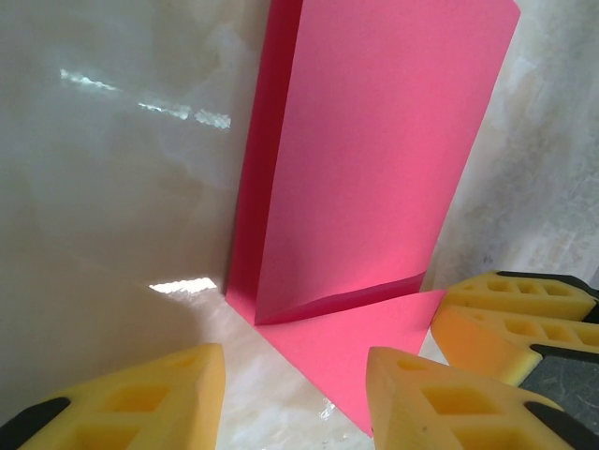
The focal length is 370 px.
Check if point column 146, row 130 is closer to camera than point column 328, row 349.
yes
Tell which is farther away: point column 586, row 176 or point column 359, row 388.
point column 586, row 176
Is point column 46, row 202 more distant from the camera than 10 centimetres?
no
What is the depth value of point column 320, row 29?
around 8 centimetres
